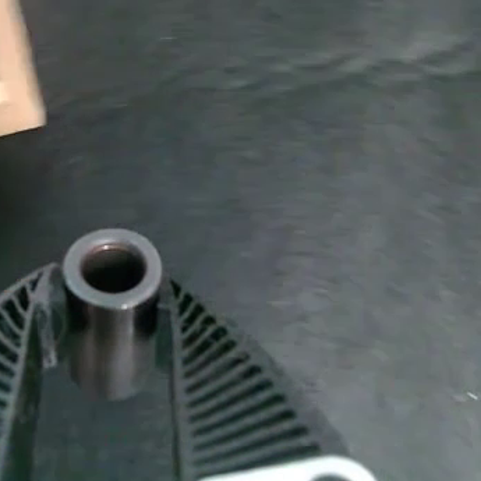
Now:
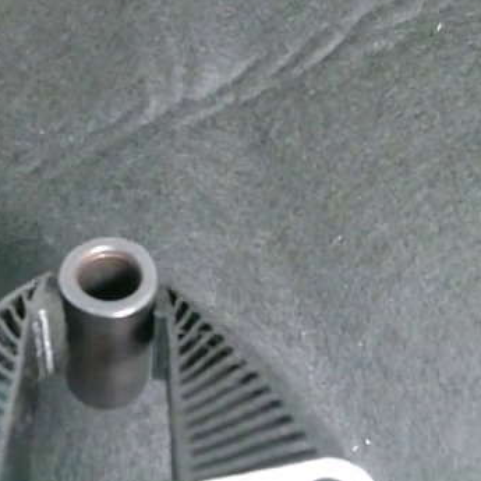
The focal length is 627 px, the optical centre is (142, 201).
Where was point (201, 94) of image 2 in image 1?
[409, 58]
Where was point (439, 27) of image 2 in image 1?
out of view
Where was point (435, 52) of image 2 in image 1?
out of view
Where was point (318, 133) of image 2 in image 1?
out of view
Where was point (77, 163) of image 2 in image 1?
[279, 92]
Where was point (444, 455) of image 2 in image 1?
out of view
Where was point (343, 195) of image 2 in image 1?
out of view
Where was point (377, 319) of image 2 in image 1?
out of view
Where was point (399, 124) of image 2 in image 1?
out of view
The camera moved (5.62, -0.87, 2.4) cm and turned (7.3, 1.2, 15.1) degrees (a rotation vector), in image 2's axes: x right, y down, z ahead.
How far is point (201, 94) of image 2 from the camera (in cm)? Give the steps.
In image 1: (409, 58)
Lens distortion: small
With the camera's turn undone = (409, 58) rotated by (-7.3, -1.2, -15.1) degrees = (352, 80)
Disparity in x = 352 − 201 = 151 px
Pixels from centre = 352 − 142 = 210 px
Depth = (focal length × move right − pixels from centre × move ahead) / disparity = (627 × 5.62 − 210 × 2.4) / 151 = (3523.74 − 504) / 151 = 3019.74 / 151 = 20.0 cm
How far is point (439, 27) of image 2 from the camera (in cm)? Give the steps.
In image 1: out of view, so can't triangulate
Depth ≈ 19.5 cm
